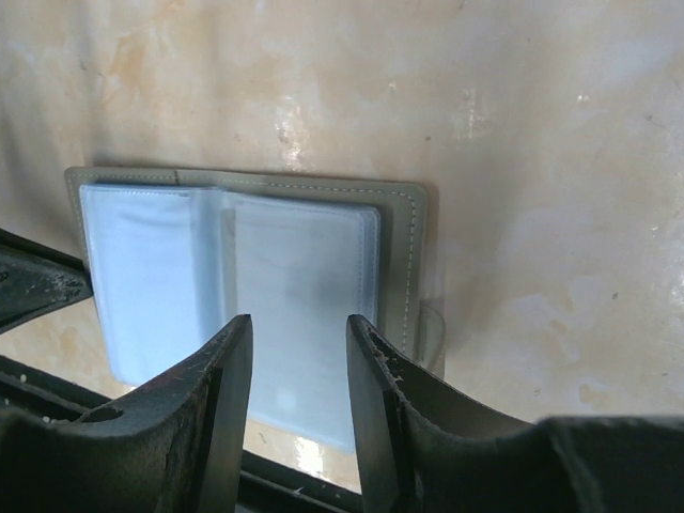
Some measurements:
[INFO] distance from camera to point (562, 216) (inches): 5.3
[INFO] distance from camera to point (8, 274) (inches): 7.5
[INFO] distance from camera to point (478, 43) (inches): 5.2
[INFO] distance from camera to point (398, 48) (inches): 5.5
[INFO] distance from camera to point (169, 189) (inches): 6.9
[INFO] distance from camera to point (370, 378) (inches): 3.8
